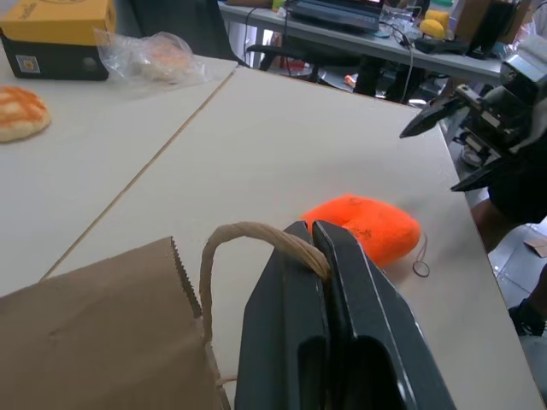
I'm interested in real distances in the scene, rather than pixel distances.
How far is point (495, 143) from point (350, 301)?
0.34 meters

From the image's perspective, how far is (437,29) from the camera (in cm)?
115.1

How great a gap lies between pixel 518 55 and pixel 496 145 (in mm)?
80

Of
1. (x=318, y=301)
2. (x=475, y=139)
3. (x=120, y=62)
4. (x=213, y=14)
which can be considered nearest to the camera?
(x=318, y=301)

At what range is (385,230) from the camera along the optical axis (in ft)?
0.97

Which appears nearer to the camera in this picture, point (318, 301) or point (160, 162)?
point (318, 301)

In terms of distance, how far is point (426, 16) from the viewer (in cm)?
120.0

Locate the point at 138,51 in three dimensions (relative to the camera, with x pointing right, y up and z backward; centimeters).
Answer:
(-22.3, 25.7, -55.6)

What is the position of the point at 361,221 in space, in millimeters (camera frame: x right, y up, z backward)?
(78, -14, -300)

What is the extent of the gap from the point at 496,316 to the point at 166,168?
0.37m

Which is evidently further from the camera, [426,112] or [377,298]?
[426,112]

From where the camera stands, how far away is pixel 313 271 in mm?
69

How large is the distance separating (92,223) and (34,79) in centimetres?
39.6

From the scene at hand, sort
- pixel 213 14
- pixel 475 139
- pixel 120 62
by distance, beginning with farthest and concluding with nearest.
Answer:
pixel 213 14, pixel 120 62, pixel 475 139

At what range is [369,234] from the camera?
290 mm

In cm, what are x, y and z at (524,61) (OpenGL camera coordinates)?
(21.5, 12.3, -28.5)

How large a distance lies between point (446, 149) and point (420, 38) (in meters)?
0.72

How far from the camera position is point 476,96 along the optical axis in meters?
0.32

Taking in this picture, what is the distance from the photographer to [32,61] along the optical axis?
0.54 meters

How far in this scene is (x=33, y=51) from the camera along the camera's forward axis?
527 millimetres

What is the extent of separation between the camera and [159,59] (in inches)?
22.80

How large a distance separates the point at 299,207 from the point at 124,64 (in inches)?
15.61

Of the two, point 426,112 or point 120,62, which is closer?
point 426,112
